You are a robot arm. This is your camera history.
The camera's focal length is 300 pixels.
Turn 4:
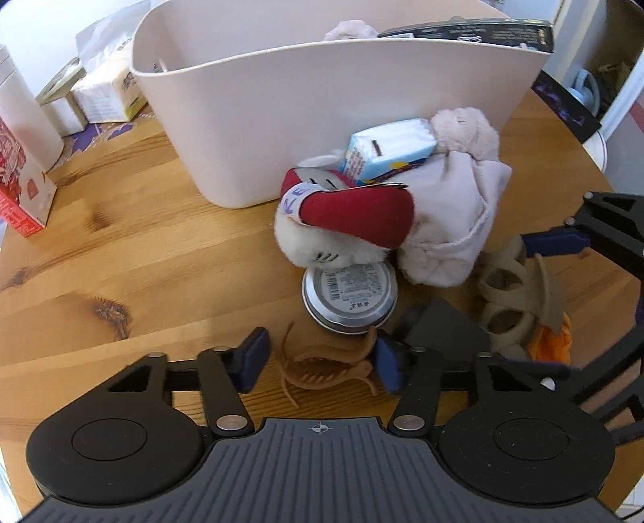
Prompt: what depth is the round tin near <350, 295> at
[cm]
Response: ~15.3 centimeters

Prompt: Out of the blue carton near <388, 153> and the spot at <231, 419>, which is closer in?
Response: the spot at <231, 419>

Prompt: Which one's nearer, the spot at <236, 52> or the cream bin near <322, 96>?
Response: the cream bin near <322, 96>

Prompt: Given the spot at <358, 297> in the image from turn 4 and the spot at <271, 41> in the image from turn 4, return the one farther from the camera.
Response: the spot at <271, 41> in the image from turn 4

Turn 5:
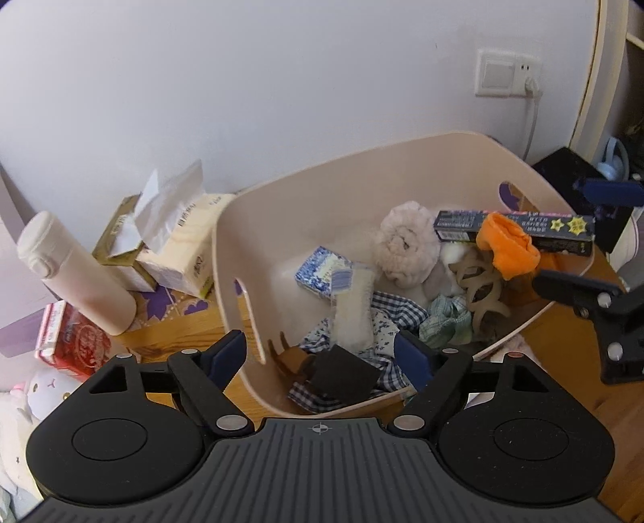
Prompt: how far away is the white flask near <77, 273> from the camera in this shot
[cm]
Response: ~24.1 centimeters

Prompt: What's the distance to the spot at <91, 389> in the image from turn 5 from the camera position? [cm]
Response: ~6.4 centimeters

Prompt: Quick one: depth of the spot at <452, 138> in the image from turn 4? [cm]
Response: ~14.4 centimeters

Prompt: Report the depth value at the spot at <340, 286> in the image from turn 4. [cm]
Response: ~15.5 centimeters

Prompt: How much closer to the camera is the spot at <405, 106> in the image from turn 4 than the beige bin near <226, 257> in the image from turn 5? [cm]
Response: 9.8 centimeters

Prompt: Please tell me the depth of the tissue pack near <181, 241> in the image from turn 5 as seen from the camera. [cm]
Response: ~30.8 centimeters

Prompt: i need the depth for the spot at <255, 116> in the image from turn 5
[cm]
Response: ~36.5 centimeters

